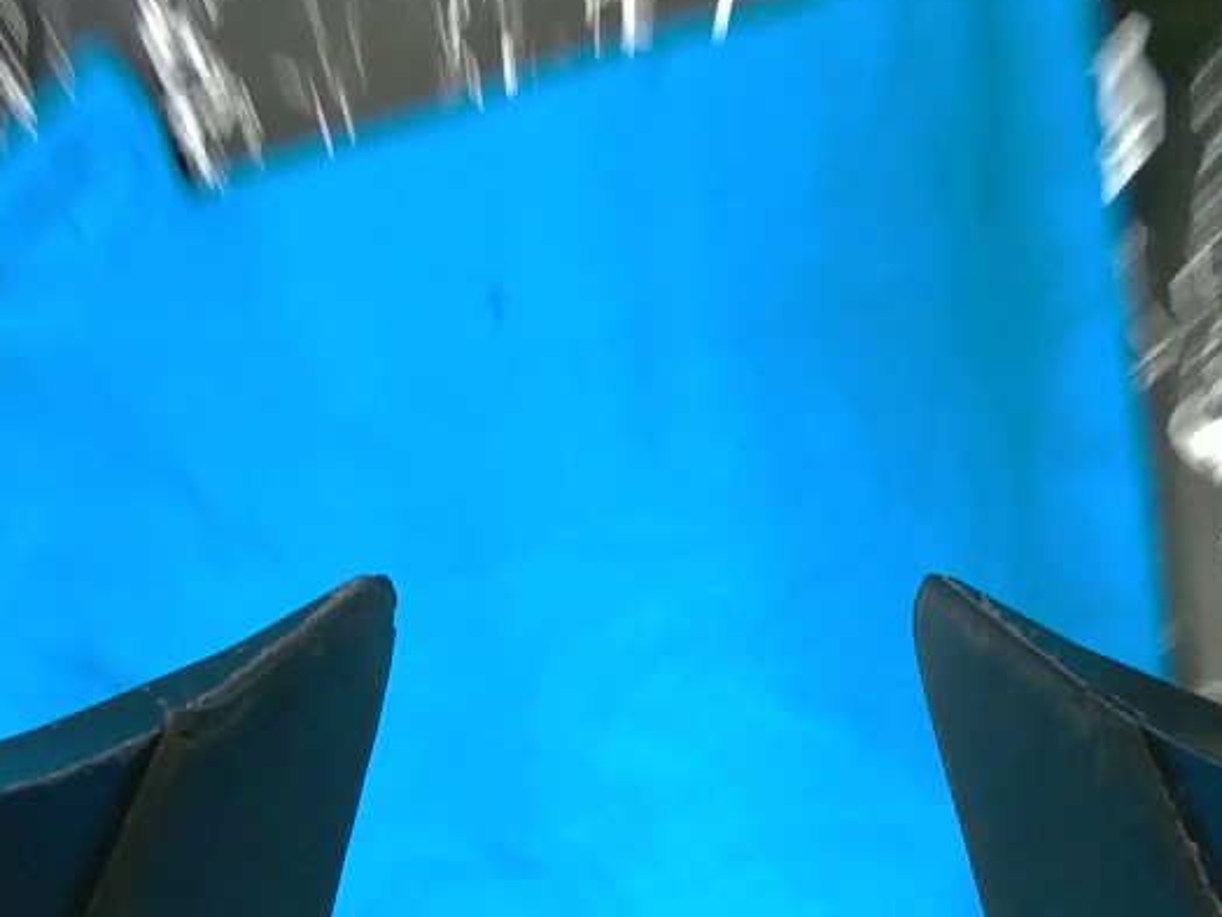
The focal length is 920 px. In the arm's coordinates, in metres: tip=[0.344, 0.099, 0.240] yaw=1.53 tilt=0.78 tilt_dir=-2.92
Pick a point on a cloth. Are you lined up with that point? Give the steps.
Cloth: at (654, 330)
Going straight down, the gripper lands at: (803, 456)
Offset right in the picture ≈ -0.061 m
Offset up in the picture ≈ 0.053 m
Picture right, in the arm's axes = (cos(yaw), sin(yaw)) = (cos(1.53), sin(1.53)) = (0.041, 0.999)
Picture up, in the arm's axes = (-sin(yaw), cos(yaw)) = (-0.999, 0.041)
Move = offset right * picture right + offset up * picture up = -0.061 * (0.041, 0.999) + 0.053 * (-0.999, 0.041) = (-0.055, -0.059) m
New position = tip + move = (0.344, 0.099) + (-0.055, -0.059) = (0.289, 0.040) m
Distance to move = sqrt((-0.055)^2 + (-0.059)^2) = 0.081 m
Lined up (within 0.02 m)? 0.081 >= 0.02, so no
